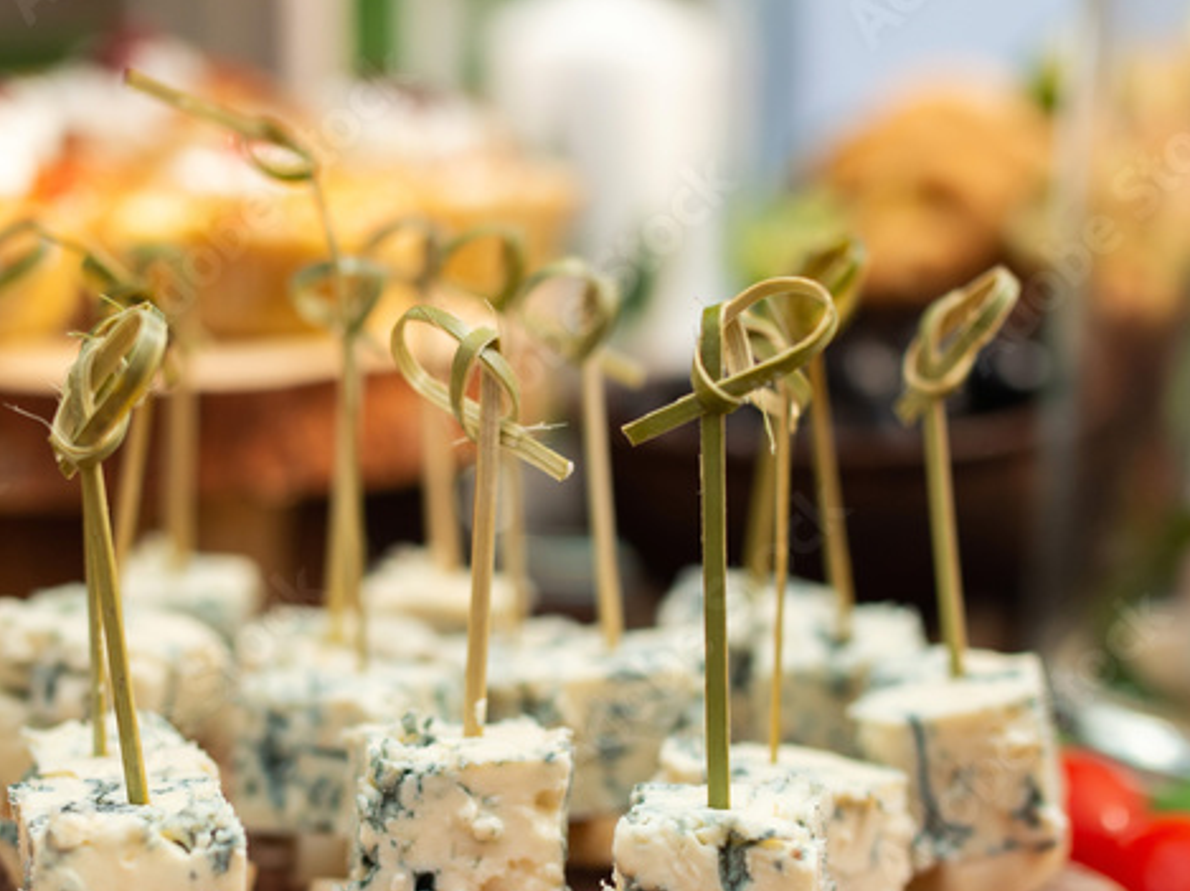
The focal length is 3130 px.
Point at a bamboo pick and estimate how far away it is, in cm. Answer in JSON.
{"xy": [711, 420], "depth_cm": 31.4}
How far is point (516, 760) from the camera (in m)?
0.337
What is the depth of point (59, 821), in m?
0.323
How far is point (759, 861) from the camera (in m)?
0.327
